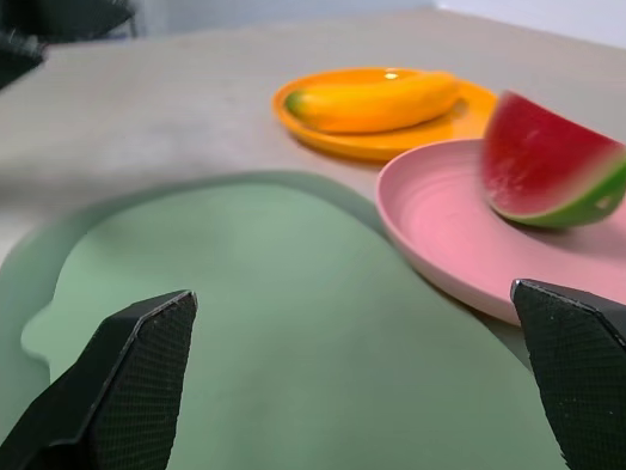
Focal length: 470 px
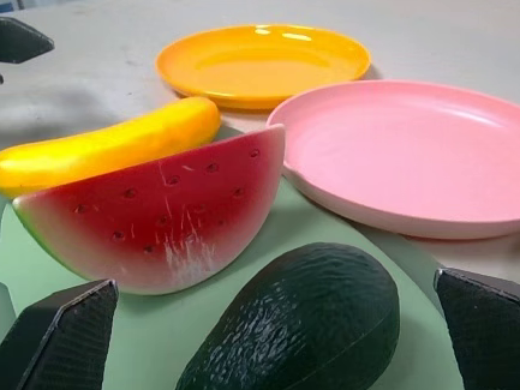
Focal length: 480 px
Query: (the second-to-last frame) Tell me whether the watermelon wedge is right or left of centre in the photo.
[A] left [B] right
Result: [B] right
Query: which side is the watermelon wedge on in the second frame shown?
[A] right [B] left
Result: [B] left
